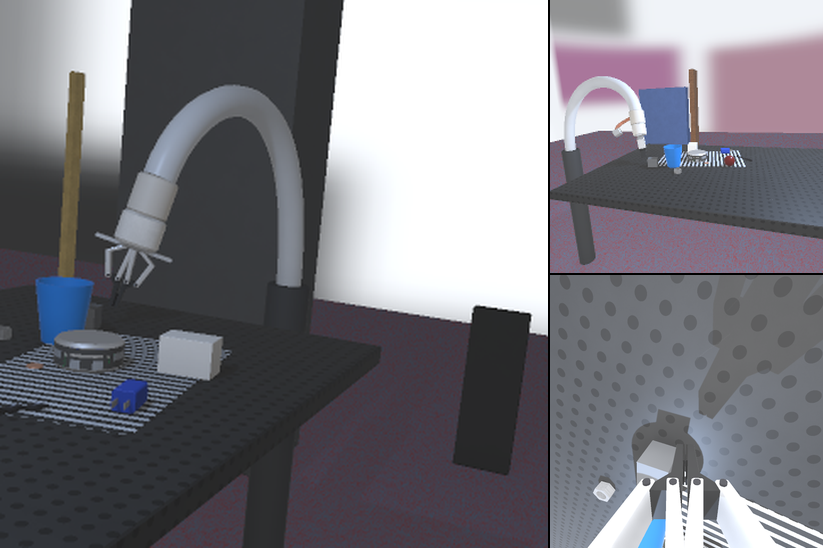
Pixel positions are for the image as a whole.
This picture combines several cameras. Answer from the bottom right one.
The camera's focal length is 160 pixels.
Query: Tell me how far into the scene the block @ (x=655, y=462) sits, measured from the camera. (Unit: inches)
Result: It's 6.0 inches away.
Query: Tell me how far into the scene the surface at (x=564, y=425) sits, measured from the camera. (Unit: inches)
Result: It's 8.3 inches away.
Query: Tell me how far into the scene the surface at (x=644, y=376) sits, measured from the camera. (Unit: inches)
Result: It's 5.7 inches away.
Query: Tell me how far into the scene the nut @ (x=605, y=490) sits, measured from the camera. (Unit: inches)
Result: It's 9.2 inches away.
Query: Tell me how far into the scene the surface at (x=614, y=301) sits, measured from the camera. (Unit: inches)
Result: It's 4.9 inches away.
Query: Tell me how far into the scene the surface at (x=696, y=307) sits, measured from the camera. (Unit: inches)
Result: It's 4.4 inches away.
